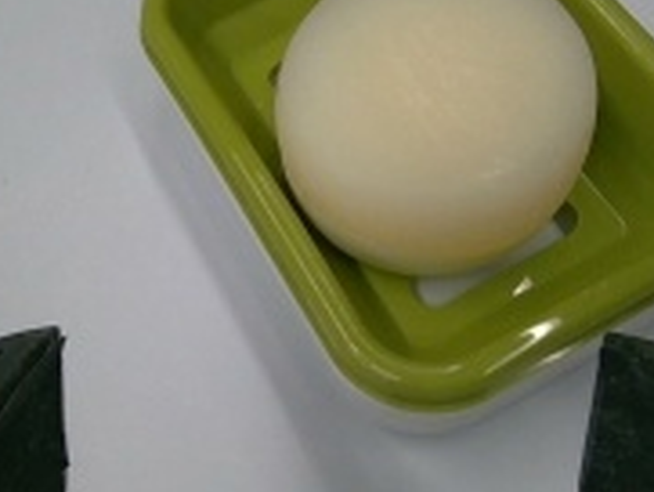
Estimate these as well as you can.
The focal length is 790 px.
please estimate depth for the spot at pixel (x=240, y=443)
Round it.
0.18 metres

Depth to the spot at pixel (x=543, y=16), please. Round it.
0.17 metres

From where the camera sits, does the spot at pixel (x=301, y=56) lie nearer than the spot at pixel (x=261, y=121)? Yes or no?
yes

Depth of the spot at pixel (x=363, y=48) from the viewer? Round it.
0.16 metres

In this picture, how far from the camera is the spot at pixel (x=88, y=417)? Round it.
0.18 metres

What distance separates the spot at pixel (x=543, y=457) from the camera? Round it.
0.17 metres

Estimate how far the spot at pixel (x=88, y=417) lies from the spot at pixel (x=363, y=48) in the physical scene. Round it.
0.10 metres

